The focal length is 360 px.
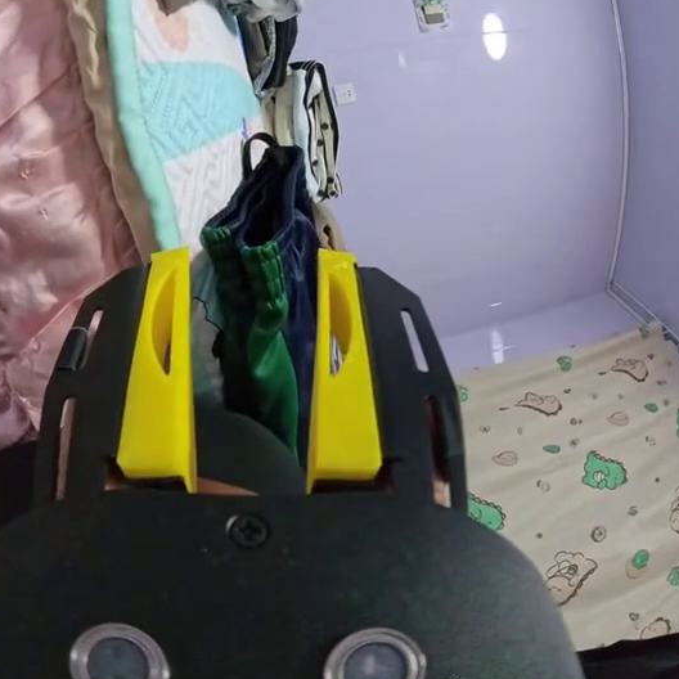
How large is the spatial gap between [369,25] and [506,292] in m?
2.929

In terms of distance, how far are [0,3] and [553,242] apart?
4285 mm

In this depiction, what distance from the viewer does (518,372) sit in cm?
327.7

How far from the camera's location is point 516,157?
2899mm

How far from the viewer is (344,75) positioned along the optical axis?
2355 mm

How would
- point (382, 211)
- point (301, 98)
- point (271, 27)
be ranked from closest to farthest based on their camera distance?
point (271, 27) < point (301, 98) < point (382, 211)

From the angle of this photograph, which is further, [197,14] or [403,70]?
[403,70]

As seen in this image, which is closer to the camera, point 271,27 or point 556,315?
point 271,27

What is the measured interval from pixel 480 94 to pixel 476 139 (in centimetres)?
39.2

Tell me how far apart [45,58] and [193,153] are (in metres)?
0.190

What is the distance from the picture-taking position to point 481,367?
3436 millimetres

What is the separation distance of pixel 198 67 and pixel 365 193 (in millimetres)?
2859

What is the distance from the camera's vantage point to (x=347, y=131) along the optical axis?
264.5 centimetres

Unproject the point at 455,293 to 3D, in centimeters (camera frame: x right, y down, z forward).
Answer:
(121.4, -42.9, 372.5)

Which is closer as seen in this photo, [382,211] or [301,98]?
[301,98]

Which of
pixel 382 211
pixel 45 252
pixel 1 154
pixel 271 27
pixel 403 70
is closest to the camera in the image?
pixel 1 154

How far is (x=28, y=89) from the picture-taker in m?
0.189

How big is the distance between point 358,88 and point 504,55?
1348 millimetres

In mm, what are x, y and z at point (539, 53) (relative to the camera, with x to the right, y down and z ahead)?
(1922, -2280, 2311)

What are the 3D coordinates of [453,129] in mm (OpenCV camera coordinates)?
(1048, -1697, 2705)

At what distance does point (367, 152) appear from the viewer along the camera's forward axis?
2.774 meters

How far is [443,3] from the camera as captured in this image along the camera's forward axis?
202.9 centimetres

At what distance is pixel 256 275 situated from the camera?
14.52 inches
